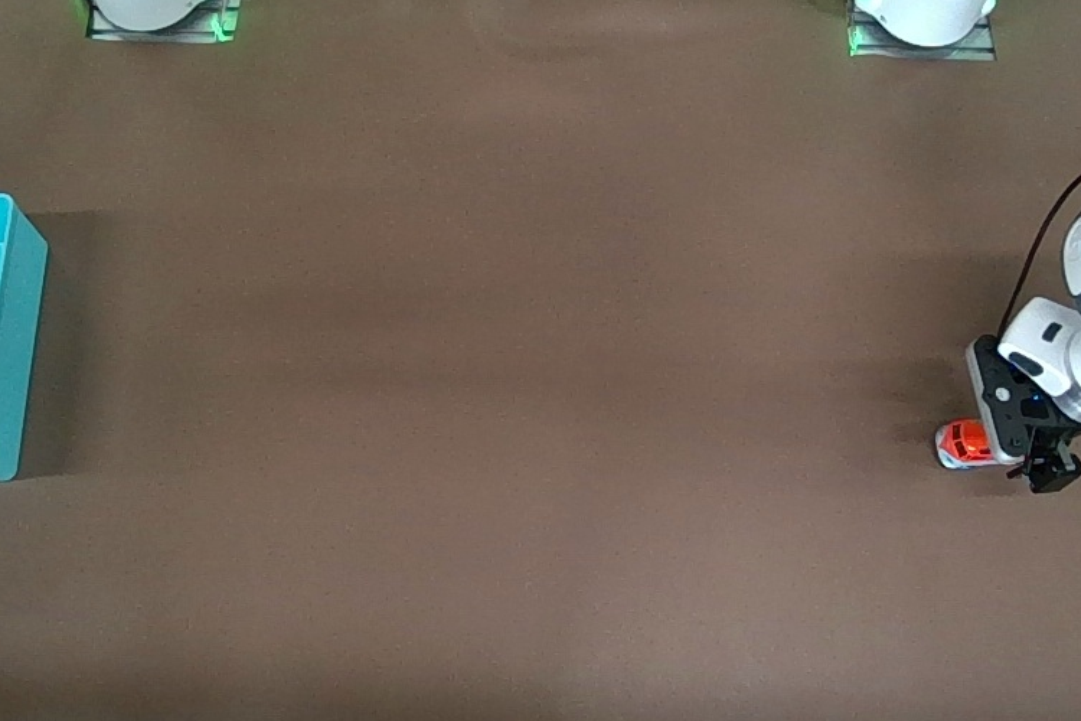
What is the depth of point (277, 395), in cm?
109.6
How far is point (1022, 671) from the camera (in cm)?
99.9
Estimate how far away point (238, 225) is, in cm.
116.5
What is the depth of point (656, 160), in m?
1.191
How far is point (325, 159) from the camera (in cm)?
118.9
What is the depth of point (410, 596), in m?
1.022
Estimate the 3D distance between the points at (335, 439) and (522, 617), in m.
0.292
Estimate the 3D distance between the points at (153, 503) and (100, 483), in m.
0.069
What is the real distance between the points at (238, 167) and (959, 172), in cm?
90.9
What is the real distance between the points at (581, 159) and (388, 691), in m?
0.673
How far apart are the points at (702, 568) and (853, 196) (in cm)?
50.6
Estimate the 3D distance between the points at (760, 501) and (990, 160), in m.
0.541
